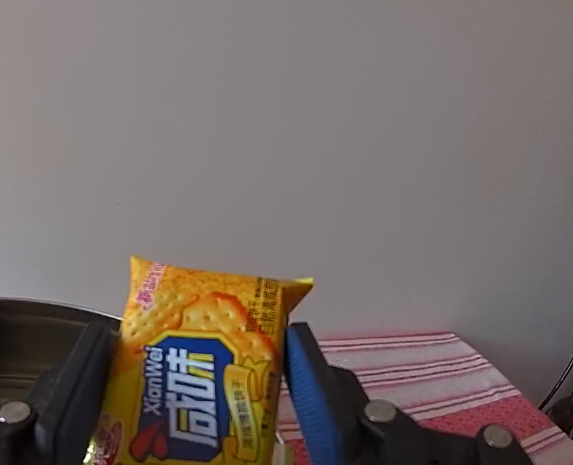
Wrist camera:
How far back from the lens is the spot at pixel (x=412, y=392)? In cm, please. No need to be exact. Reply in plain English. Relative to the camera, the spot at pixel (x=412, y=392) sits at a depth of 32 centimetres.
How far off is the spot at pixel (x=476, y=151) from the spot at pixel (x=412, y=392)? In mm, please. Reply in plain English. The Euclidean distance from the spot at pixel (x=412, y=392) to the spot at pixel (x=476, y=151) measures 230 millimetres.
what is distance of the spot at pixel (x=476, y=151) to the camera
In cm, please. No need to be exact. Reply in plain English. The camera sees the spot at pixel (x=476, y=151) at a depth of 38 centimetres.
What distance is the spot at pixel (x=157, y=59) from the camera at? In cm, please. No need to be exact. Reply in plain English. The spot at pixel (x=157, y=59) is at a depth of 26 centimetres.
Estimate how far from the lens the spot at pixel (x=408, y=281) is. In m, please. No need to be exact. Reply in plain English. Relative to the camera, the spot at pixel (x=408, y=281) sits at a depth of 0.40 metres.
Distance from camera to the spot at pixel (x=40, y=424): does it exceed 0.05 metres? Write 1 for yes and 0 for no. 1
